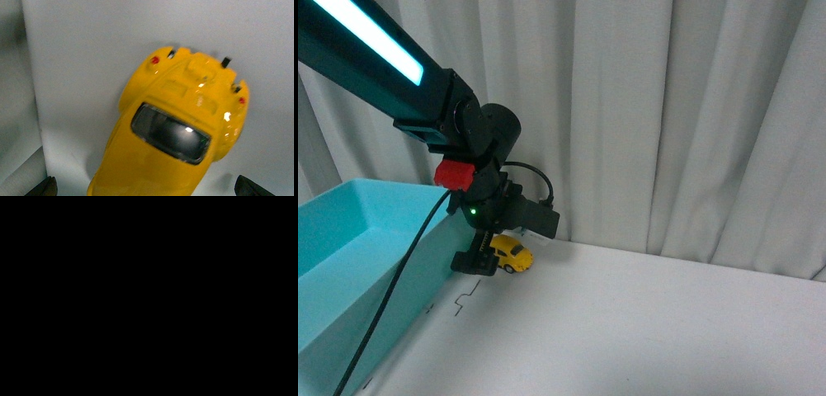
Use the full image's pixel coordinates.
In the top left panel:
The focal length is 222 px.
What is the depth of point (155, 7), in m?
0.09
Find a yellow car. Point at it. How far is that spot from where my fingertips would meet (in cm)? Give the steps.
Where the fingertips would meet: pixel (141, 178), depth: about 10.2 cm
Yellow car: pixel (167, 151), depth: about 7.3 cm
Forward = object depth - fingertip depth = 7.3 - 10.2 = -2.9 cm
Right of the fingertips: about 0.6 cm
Down from the fingertips: about -1.5 cm
Straight-line distance = sqrt(forward^2 + right^2 + down^2) = sqrt((-2.9)^2 + 0.6^2 + (-1.5)^2) = 3.3 cm
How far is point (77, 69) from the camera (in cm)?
11.1
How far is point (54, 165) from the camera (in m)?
0.16
